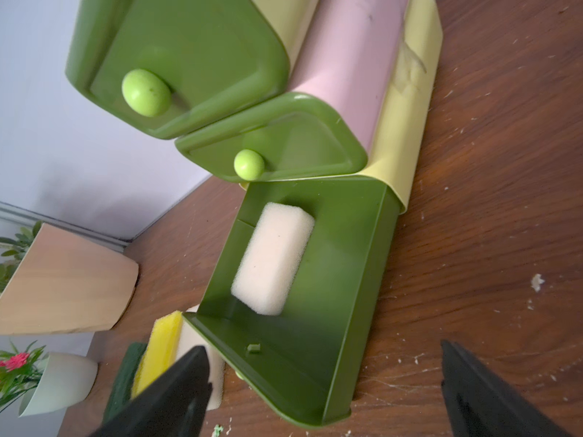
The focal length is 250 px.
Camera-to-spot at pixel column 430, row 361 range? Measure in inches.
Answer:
6.6 inches
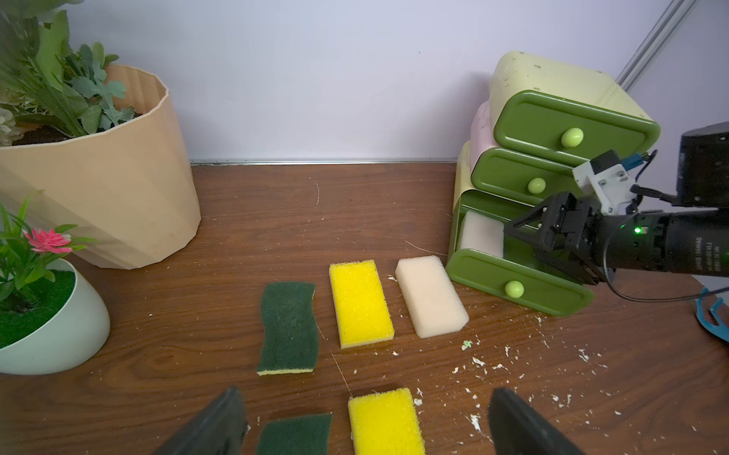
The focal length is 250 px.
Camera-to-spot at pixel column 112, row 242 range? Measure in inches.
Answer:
11.8 inches
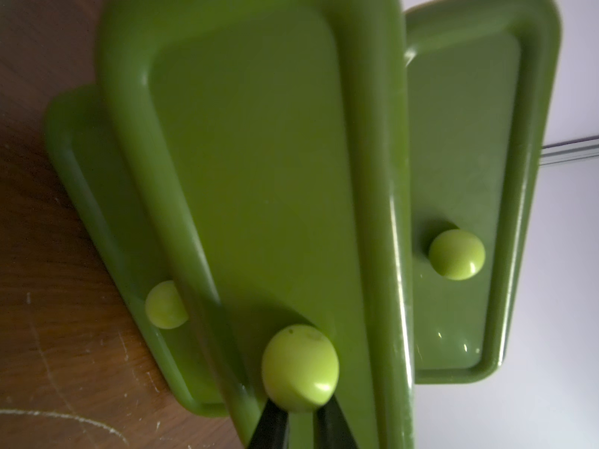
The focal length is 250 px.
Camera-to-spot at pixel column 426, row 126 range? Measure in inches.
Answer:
4.4 inches
